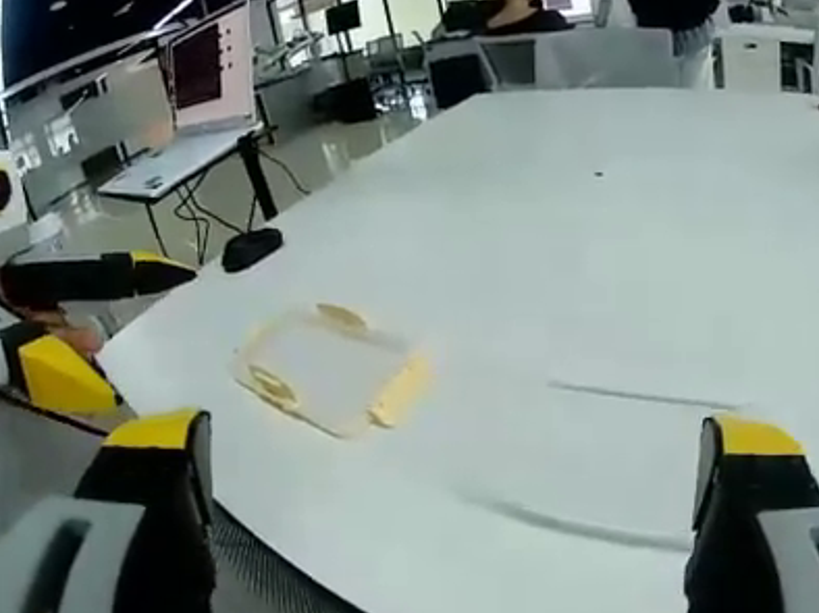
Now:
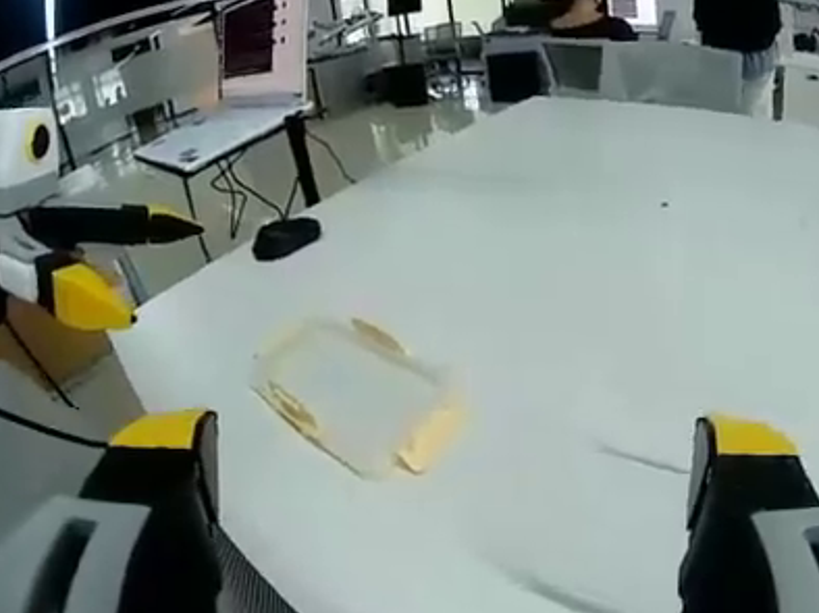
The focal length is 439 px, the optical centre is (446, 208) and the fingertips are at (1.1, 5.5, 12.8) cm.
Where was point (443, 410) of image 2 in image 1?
[410, 372]
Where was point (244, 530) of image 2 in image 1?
[236, 504]
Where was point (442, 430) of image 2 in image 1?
[410, 388]
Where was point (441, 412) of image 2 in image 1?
[408, 374]
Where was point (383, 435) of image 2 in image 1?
[357, 401]
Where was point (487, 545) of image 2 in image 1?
[457, 481]
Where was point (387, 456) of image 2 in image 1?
[362, 417]
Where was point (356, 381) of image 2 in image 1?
[328, 358]
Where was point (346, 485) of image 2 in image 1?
[325, 446]
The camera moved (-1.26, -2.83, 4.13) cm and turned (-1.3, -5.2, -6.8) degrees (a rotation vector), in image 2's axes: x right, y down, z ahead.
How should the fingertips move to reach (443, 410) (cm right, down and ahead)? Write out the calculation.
Match in image 1: (410, 372)
Lens distortion: too large to triangulate
Depth ≈ 28.9 cm
Right of the camera ≈ -0.2 cm
Down from the camera ≈ 14.4 cm
From the fingertips = (right, down, depth) - fingertips = (-0.2, 14.4, 28.9) - (1.1, 5.5, 12.8) = (-1.3, 8.9, 16.1) cm
Would closing now pinch that exact spot? no
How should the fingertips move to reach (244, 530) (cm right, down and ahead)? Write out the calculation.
Match in image 1: (236, 504)
Lens distortion: too large to triangulate
Depth ≈ 20.9 cm
Right of the camera ≈ -13.4 cm
Down from the camera ≈ 21.4 cm
From the fingertips = (right, down, depth) - fingertips = (-13.4, 21.4, 20.9) - (1.1, 5.5, 12.8) = (-14.5, 15.9, 8.1) cm
Would closing now pinch that exact spot? no
